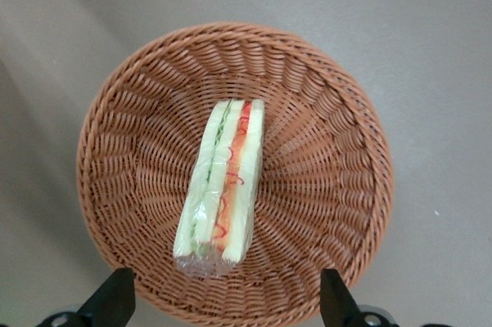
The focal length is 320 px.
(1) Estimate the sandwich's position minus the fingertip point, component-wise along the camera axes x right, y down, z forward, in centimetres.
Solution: (-1.1, -4.3, 8.1)
